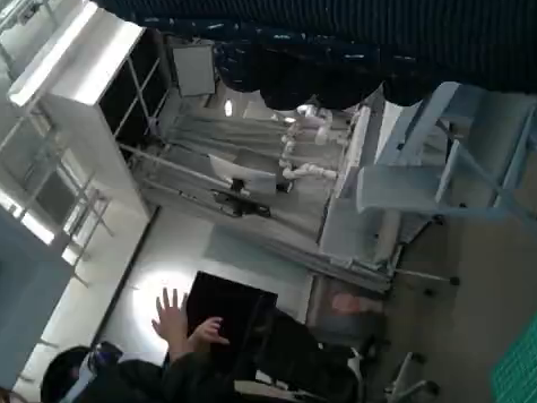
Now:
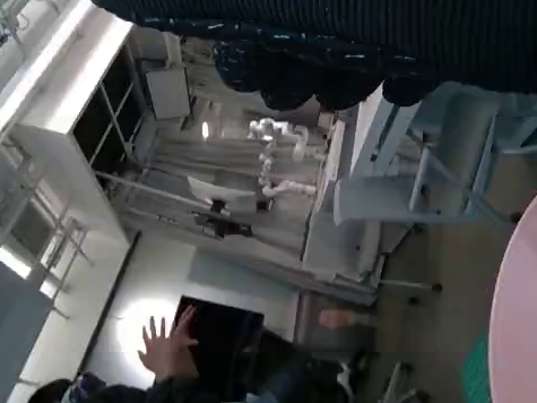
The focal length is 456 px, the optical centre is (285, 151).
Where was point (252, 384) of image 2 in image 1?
[263, 363]
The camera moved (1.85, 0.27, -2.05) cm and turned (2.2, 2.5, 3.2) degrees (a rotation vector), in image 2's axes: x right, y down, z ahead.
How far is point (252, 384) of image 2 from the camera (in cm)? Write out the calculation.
Same point in image 1: (263, 363)
Lens distortion: small
With the camera's turn undone = (263, 363) rotated by (-2.2, -2.5, -3.2) degrees = (255, 387)
Disparity in x = 255 − 252 = 3 px, too small to triangulate
Depth ≈ 260.8 cm
